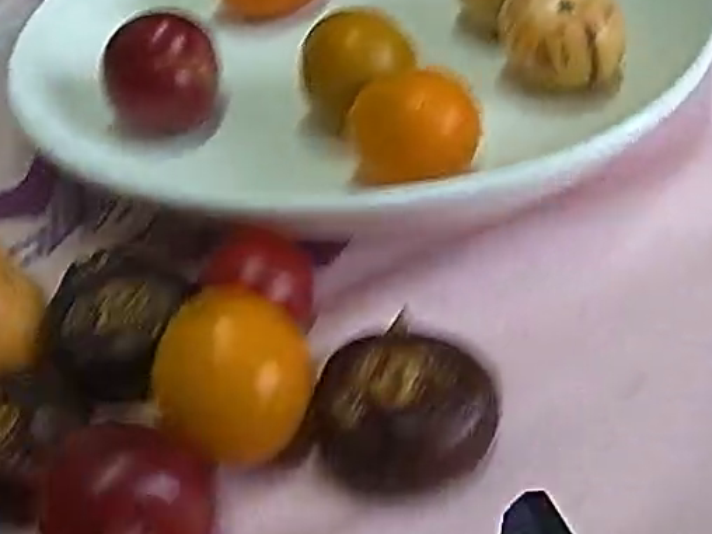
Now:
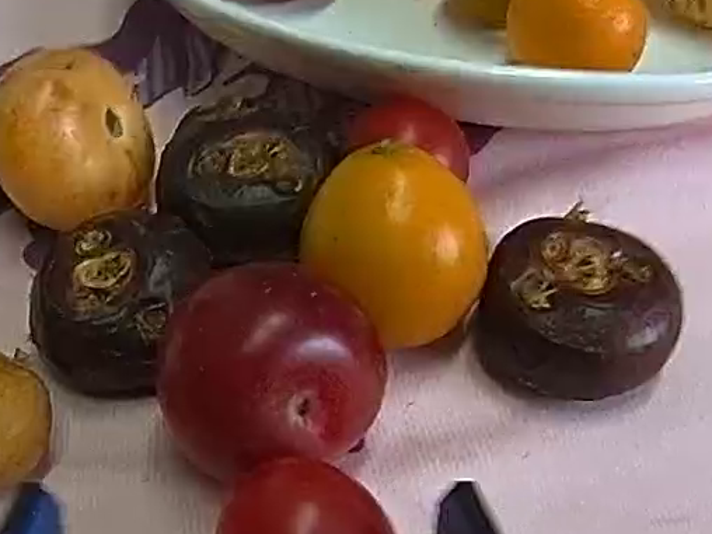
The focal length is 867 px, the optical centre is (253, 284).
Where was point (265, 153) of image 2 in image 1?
[129, 300]
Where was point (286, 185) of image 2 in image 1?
[149, 327]
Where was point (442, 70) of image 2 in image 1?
[271, 207]
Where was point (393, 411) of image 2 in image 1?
[242, 522]
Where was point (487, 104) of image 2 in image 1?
[326, 224]
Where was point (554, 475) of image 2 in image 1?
out of view
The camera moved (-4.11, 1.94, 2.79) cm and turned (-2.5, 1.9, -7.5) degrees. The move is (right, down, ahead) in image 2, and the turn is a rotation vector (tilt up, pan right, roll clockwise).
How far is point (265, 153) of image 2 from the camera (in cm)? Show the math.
In image 1: (129, 300)
Lens distortion: small
With the camera's turn undone = (129, 300) rotated by (2.5, -1.9, 7.5) degrees = (101, 244)
Parallax in x = 101 - 265 = -164 px
Pixels from centre = 101 - 253 = -152 px
Depth = (focal length * move right - pixels from centre * move ahead) / parallax = (867 * (-4.11) - (-152) * 2.79) / (-164) = (-3563.37 - (-424.08)) / (-164) = -3139.29 / (-164) = 19.1 cm
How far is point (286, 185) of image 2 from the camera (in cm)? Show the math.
In image 1: (149, 327)
Lens distortion: small
With the camera's turn undone = (149, 327) rotated by (2.5, -1.9, 7.5) degrees = (118, 273)
Parallax in x = 118 - 286 = -168 px
Pixels from centre = 118 - 253 = -135 px
Depth = (focal length * move right - pixels from centre * move ahead) / parallax = (867 * (-4.11) - (-135) * 2.79) / (-168) = (-3563.37 - (-376.65)) / (-168) = -3186.72 / (-168) = 19.0 cm
